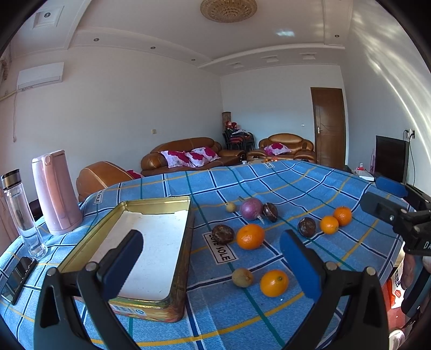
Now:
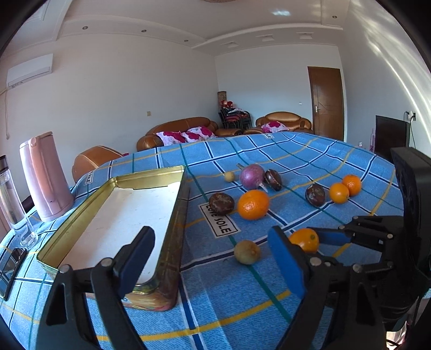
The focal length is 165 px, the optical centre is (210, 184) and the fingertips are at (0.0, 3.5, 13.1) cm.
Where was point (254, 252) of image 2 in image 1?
[248, 278]
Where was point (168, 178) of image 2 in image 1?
[175, 206]
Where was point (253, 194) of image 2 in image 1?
[250, 228]
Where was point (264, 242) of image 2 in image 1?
[257, 269]
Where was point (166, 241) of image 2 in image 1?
[177, 268]
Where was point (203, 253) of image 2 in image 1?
[206, 276]
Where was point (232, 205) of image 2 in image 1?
[232, 236]
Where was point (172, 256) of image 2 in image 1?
[181, 279]
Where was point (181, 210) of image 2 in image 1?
[188, 238]
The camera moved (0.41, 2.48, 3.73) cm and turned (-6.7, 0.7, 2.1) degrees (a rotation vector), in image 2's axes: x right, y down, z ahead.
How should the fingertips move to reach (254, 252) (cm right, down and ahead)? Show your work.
In image 1: (248, 278)
Lens distortion: too large to triangulate
Estimated depth ≈ 15.4 cm
Right of the camera ≈ 4.4 cm
Down from the camera ≈ 6.9 cm
Offset = (right, down, depth) − fingertips = (4.4, 6.9, 15.4) − (0.0, 3.5, 13.1) = (4.4, 3.4, 2.3) cm
Would closing now pinch that exact spot? no
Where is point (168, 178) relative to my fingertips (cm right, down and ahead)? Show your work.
In image 1: (175, 206)
Lens distortion: too large to triangulate
Estimated depth ≈ 36.0 cm
Right of the camera ≈ -9.4 cm
Down from the camera ≈ -1.4 cm
Offset = (right, down, depth) − fingertips = (-9.4, -1.4, 36.0) − (0.0, 3.5, 13.1) = (-9.4, -4.9, 22.9) cm
Would closing now pinch that exact spot? no
